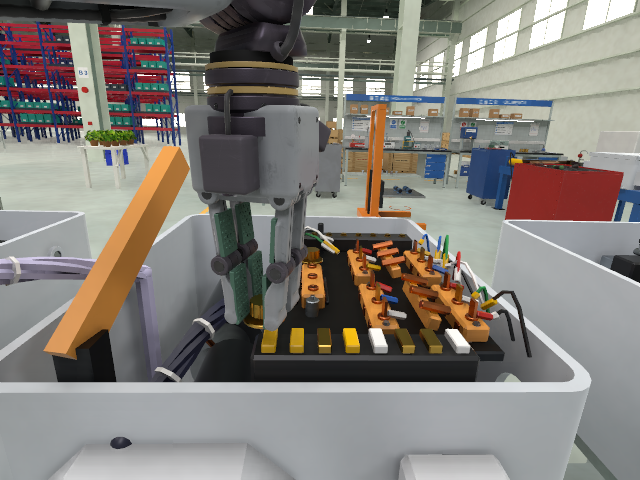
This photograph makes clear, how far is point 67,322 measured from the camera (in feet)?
0.989

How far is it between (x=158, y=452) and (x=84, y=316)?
0.126 m

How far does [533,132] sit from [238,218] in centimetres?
1037.6

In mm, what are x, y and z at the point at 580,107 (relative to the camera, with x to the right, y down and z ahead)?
(13118, -6672, 18337)

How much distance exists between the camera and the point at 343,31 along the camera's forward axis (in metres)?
32.125

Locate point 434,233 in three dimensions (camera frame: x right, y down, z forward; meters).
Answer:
(1.445, -0.082, 4.595)

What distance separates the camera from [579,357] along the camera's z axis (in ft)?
2.054

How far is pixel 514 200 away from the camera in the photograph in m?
3.352

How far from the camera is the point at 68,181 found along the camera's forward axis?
307.58 inches

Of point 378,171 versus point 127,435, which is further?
point 378,171

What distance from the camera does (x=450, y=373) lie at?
12.55 inches

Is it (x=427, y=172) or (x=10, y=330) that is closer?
(x=10, y=330)

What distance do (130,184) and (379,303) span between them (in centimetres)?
839.2

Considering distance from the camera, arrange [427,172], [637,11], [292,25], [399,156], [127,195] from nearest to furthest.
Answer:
[292,25] → [127,195] → [427,172] → [399,156] → [637,11]

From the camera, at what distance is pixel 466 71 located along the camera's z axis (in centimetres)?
3139.3

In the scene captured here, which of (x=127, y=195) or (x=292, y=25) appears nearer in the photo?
(x=292, y=25)

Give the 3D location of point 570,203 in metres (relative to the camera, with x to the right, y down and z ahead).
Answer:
(1.913, -0.279, 2.781)

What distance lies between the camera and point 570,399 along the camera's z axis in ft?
0.987

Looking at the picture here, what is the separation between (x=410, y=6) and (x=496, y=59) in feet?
63.532

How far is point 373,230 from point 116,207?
565.0cm

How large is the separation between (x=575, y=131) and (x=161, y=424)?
23328 millimetres

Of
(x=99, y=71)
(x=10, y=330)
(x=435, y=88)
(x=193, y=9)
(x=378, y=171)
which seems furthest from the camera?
(x=435, y=88)

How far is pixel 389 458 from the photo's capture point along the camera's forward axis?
312 mm
